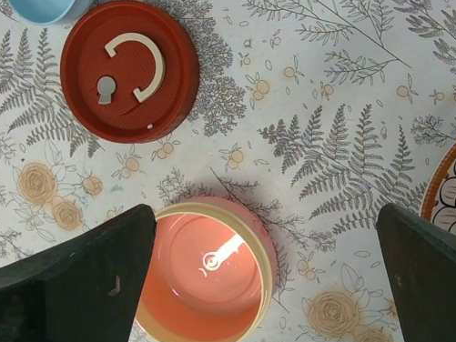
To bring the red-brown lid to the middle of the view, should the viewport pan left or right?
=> left
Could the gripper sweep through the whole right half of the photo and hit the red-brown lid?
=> no
